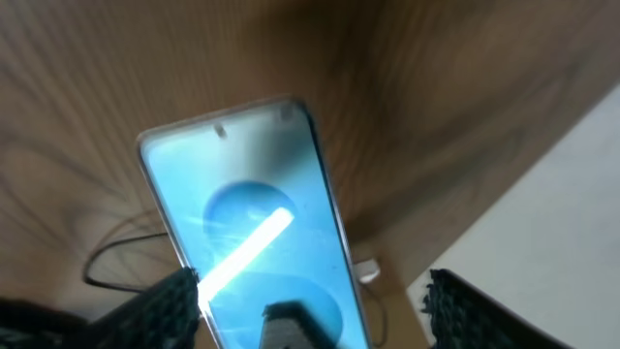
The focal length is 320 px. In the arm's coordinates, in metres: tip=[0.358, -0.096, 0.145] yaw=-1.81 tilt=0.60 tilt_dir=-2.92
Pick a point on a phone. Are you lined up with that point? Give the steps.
Phone: at (233, 168)
Where the gripper would land if it went straight down: (277, 177)
Error right in the picture ≈ -0.014 m
Error up in the picture ≈ 0.002 m
Picture right, in the arm's axes = (cos(yaw), sin(yaw)) = (cos(-1.81), sin(-1.81)) = (-0.237, -0.972)
Picture up, in the arm's axes = (-sin(yaw), cos(yaw)) = (0.972, -0.237)
Move = error right × picture right + error up × picture up = -0.014 × (-0.237, -0.972) + 0.002 × (0.972, -0.237) = (0.005, 0.013) m
Goal = tip + move = (0.358, -0.096) + (0.005, 0.013) = (0.363, -0.083) m
Length of the move = √(0.005² + 0.013²) = 0.014 m
Lined up (within 0.02 m)? 0.014 < 0.02, so yes
